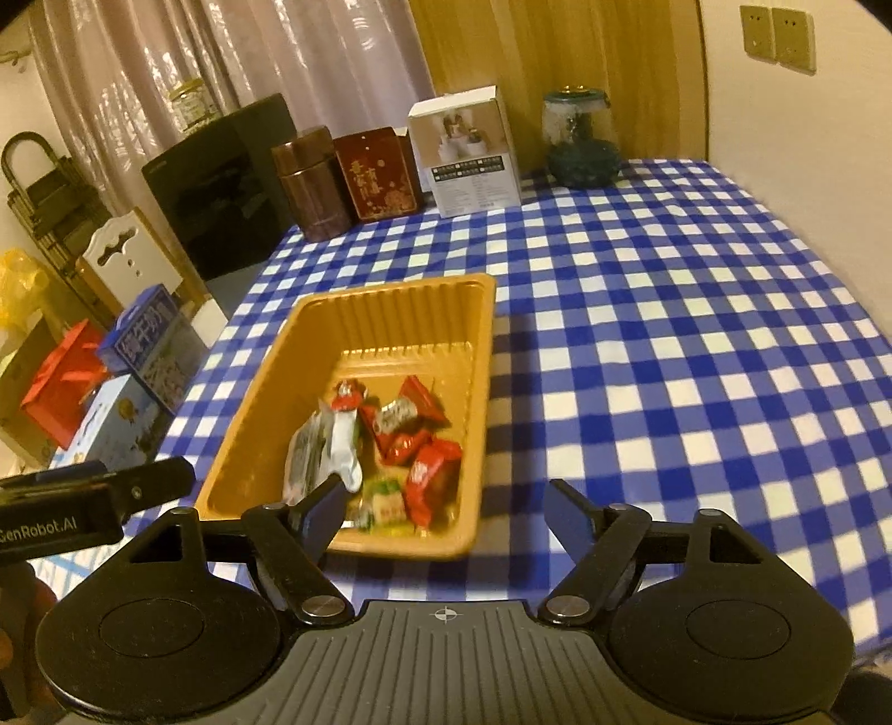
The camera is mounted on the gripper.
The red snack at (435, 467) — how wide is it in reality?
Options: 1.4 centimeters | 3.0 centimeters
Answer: 3.0 centimeters
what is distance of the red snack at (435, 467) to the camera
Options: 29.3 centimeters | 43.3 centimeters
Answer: 29.3 centimeters
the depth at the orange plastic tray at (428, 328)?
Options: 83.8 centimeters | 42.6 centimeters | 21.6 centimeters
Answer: 42.6 centimeters
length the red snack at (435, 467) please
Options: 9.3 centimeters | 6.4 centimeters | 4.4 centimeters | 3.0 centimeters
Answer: 6.4 centimeters
